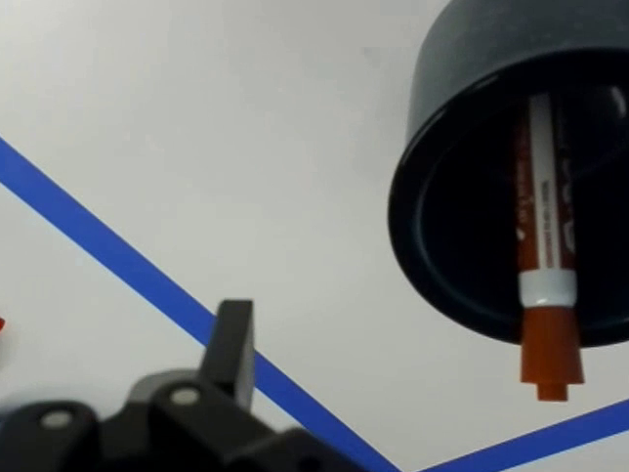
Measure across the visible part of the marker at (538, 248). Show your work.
Real span ≈ 1.7 cm
Edges: (516, 249), (572, 247)
Span in pixels = √((572 - 516)² + (249 - 247)²) = 56 px
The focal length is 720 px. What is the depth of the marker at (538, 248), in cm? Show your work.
Distance from the camera = focal length · real span / span in pixels = 720 · 1.7 / 56 = 21.9 cm
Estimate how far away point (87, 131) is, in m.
0.33
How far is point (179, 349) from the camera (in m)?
0.41
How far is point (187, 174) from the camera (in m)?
0.33
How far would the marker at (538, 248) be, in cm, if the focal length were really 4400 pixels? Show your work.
Distance from the camera = focal length · real span / span in pixels = 4400 · 1.7 / 56 = 133.6 cm
